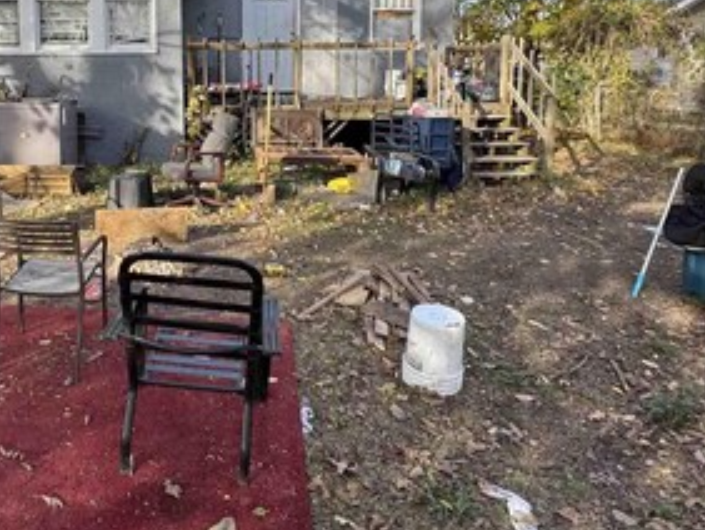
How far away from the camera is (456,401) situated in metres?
4.20

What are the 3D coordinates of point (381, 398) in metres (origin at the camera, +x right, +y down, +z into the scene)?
(0.12, 0.73, 4.08)

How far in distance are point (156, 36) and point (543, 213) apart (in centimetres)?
600

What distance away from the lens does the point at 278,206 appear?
7965 mm

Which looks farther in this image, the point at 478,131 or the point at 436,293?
the point at 478,131

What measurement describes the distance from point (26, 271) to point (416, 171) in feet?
16.6

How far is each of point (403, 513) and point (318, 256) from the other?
3405mm

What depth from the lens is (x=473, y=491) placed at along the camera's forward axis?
3451 millimetres

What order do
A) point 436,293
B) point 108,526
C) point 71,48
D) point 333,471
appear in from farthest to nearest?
1. point 71,48
2. point 436,293
3. point 333,471
4. point 108,526

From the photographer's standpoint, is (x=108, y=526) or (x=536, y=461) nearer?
(x=108, y=526)

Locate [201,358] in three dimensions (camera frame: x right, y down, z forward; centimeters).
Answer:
(-73, 43, 311)

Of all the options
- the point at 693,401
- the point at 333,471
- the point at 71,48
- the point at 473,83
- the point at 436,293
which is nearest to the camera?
the point at 333,471

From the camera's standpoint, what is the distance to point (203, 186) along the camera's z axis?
818cm

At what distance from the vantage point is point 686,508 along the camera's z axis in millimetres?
3610

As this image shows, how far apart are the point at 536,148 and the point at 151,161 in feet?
19.7

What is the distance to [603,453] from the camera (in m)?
3.95

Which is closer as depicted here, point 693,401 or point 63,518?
point 63,518

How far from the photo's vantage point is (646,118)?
13816 mm

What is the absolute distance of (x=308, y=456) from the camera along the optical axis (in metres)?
3.47

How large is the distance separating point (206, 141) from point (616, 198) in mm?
5630

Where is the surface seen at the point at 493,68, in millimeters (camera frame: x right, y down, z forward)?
(2438, -3568, 11869)

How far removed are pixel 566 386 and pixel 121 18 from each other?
26.2ft

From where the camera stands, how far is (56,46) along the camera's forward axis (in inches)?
352
